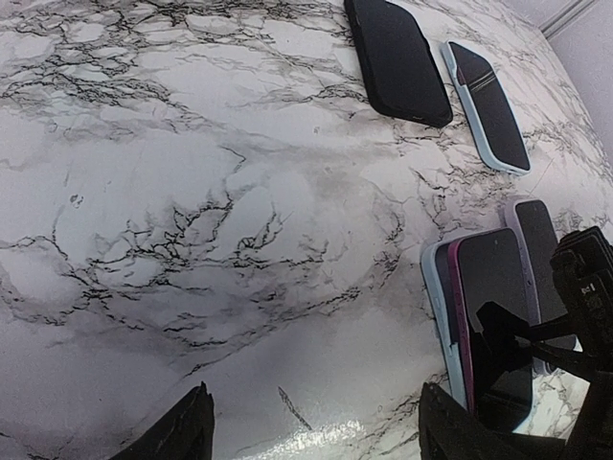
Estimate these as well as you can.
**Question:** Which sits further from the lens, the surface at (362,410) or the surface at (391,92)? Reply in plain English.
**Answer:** Probably the surface at (391,92).

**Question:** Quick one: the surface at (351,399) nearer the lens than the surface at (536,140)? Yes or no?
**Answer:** yes

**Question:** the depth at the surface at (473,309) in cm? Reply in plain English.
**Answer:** Its depth is about 17.4 cm.

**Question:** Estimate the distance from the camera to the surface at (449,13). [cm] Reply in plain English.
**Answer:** Estimated at 33.2 cm.

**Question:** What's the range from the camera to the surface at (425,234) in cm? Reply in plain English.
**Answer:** Close to 20.2 cm.

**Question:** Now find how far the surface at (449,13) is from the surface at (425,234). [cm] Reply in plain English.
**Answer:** Around 33.8 cm.

